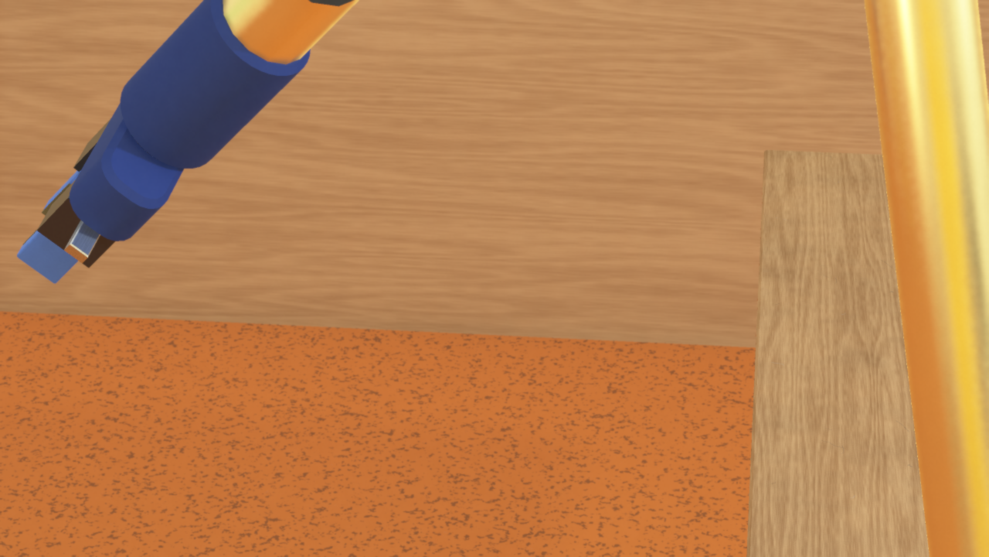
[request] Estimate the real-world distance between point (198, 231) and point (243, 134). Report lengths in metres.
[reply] 0.19 m.
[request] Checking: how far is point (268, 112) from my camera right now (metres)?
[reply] 3.93 m.
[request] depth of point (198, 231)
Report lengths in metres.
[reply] 4.02 m.
